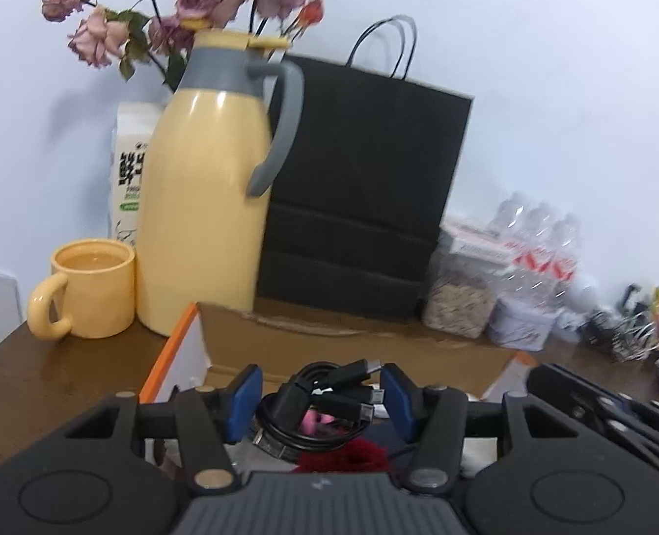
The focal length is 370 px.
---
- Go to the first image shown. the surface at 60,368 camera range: 263 mm
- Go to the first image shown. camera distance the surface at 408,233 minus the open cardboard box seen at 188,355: 215 mm
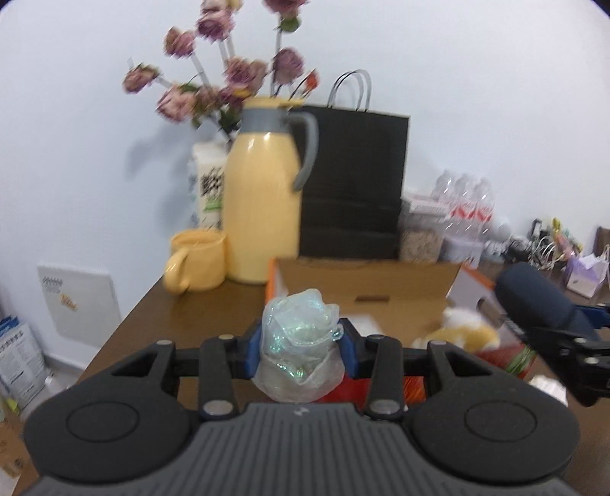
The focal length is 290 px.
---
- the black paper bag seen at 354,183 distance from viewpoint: 582 mm
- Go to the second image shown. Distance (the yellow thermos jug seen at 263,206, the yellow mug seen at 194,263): 142 mm
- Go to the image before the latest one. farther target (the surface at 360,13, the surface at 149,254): the surface at 360,13
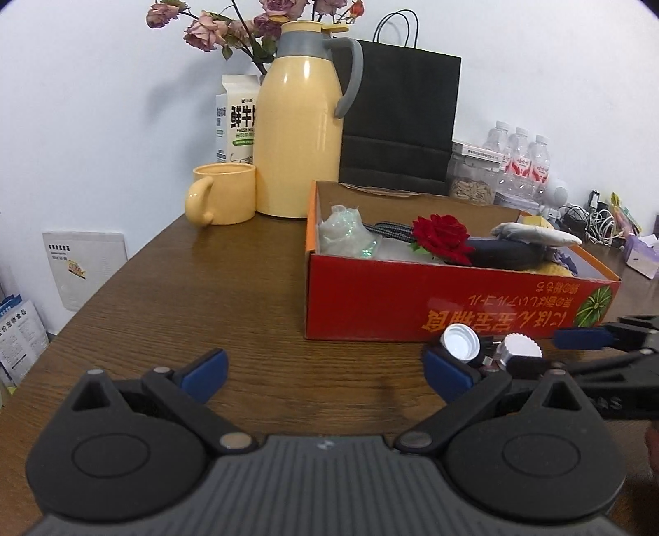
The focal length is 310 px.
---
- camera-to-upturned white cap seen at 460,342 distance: 202 mm
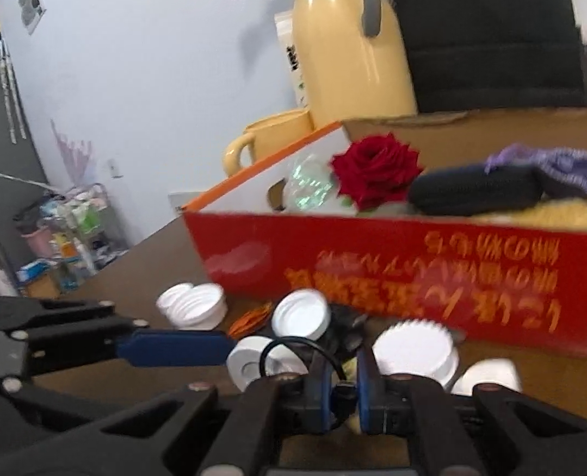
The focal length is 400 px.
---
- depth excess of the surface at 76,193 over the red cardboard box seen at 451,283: 1555 mm
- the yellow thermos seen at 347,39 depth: 433 mm
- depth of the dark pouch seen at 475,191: 184 mm
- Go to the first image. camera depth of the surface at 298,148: 453 mm
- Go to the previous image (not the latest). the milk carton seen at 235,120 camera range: 463 mm
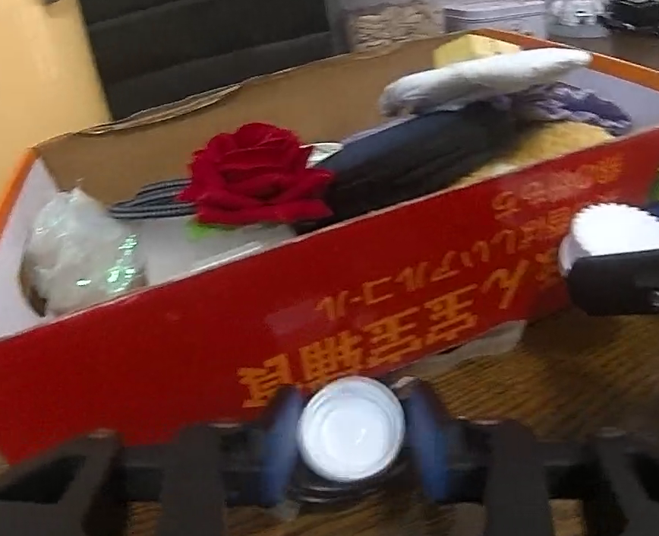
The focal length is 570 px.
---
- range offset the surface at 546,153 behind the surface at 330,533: 58 mm
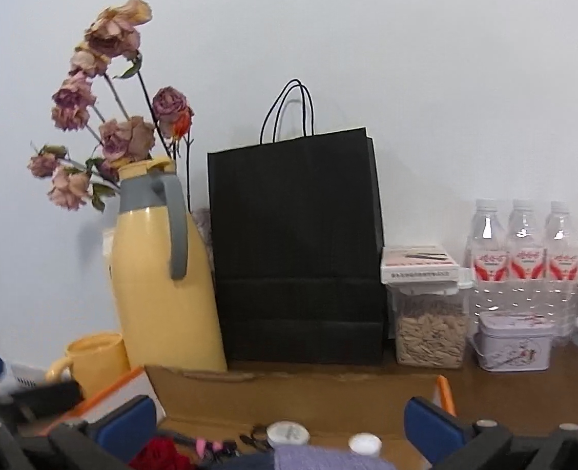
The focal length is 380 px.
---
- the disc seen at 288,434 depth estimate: 328 mm
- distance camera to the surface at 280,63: 630 mm
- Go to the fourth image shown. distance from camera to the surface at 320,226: 203 mm
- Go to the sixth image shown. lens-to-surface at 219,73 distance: 668 mm
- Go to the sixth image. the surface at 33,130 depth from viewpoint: 859 mm
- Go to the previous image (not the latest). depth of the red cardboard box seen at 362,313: 176 mm
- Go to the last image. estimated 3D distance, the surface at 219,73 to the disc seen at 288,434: 617 mm
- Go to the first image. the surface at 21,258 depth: 599 mm
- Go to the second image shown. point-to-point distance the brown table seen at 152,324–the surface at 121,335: 49 mm
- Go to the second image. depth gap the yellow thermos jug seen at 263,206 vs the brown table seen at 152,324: 101 mm
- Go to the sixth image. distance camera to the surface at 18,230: 919 mm
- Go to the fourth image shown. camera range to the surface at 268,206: 341 mm
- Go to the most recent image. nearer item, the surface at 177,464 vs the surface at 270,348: the surface at 177,464
